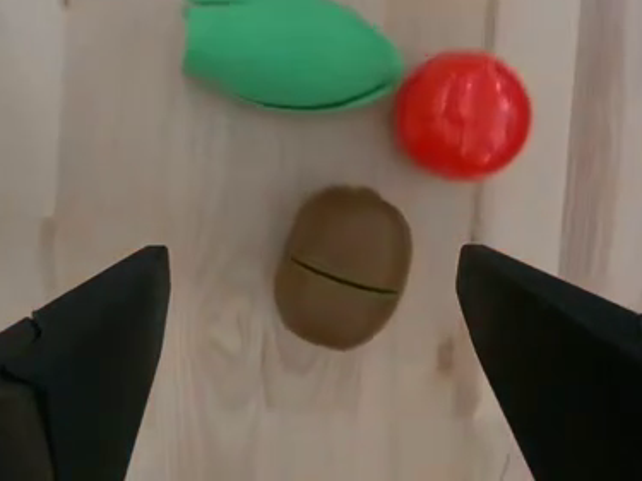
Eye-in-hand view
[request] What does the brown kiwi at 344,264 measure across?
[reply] I'd say 0.049m.
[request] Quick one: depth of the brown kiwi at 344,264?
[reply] I'd estimate 0.211m.
